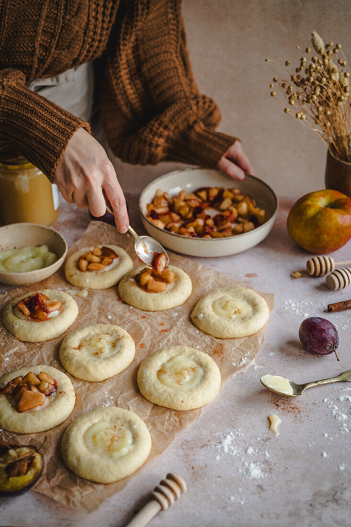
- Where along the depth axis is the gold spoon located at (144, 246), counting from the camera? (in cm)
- It's roughly 80.8 centimeters from the lens.
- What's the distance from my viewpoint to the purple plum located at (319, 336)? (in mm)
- The camera is 685 millimeters from the purple plum located at (319, 336).
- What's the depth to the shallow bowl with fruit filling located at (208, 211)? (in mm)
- Somewhere near 901 millimeters.
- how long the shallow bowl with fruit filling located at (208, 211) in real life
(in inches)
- My estimate is 7.8 inches.
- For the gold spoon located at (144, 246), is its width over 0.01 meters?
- Yes.
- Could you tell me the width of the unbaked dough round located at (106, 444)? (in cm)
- Looks like 8.9 centimeters.
